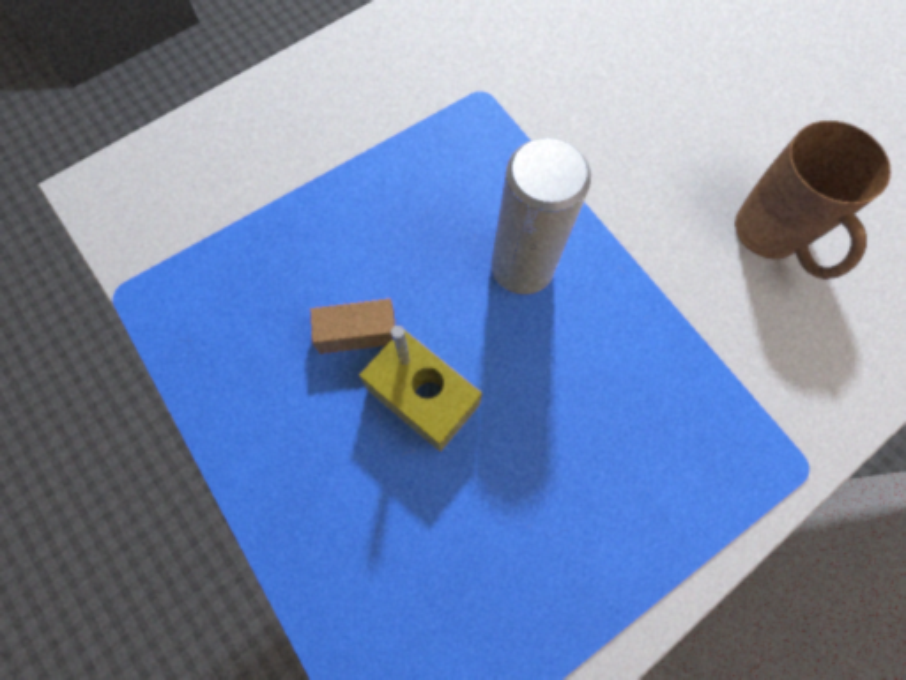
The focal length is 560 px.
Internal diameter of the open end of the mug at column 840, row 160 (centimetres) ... 7
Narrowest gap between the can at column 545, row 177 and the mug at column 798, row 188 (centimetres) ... 16
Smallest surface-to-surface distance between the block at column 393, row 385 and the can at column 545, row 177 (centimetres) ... 9
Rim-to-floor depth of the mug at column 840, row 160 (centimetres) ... 9
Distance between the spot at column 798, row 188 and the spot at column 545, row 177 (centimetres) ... 20
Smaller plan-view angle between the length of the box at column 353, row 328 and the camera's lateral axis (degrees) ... 8
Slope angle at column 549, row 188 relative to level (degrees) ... 0
